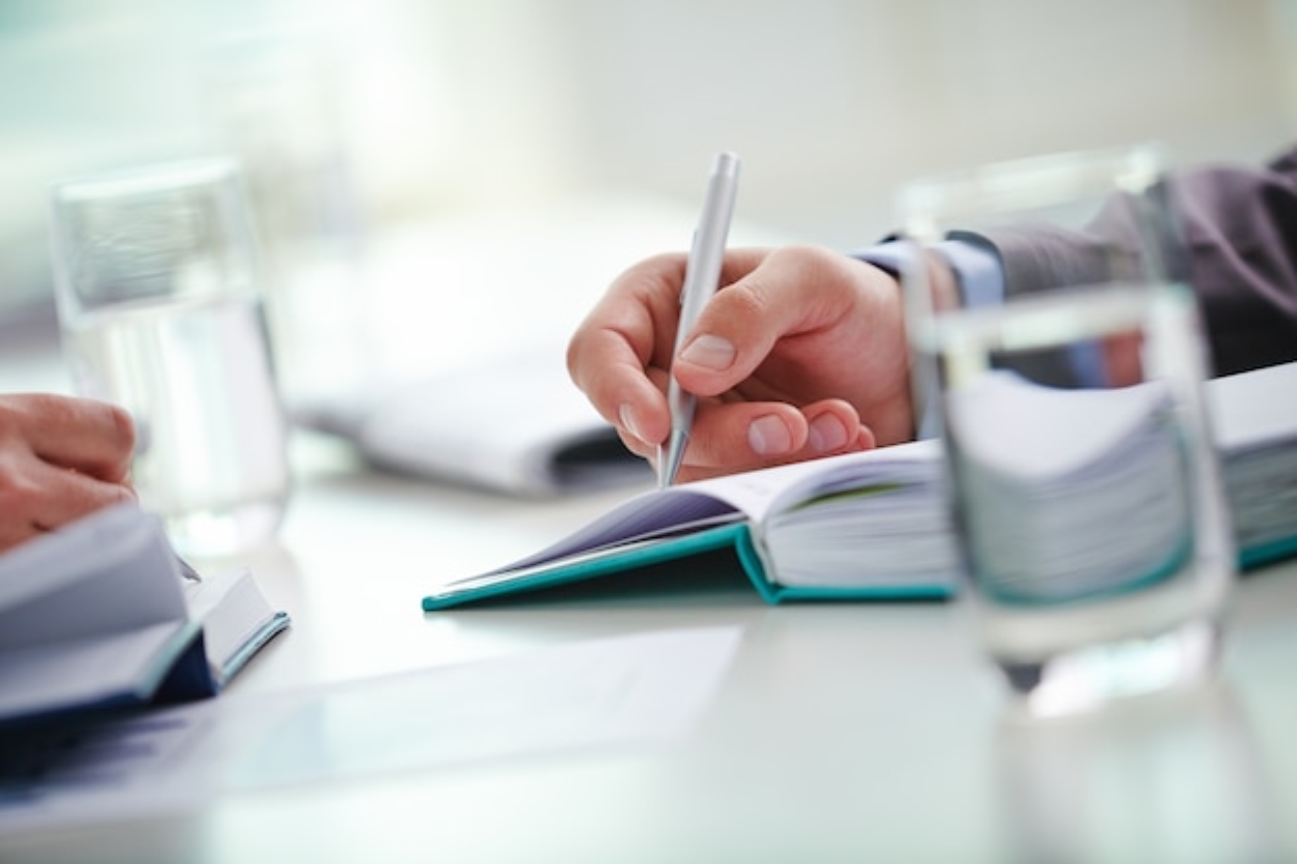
what depth is the silver pen seen at (699, 299) at
Give it in m. Answer in JSON.
=> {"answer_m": 1.230}
Is the glass of water seen at (1074, 421) nearer the camera than the blue notebook seen at (767, 533), or is it the reverse? Answer in JSON.
=> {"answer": "glass of water"}
will need to grip the glass of water seen at (1074, 421), how wide is it
Give it in m. Answer in JSON.
=> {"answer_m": 0.071}
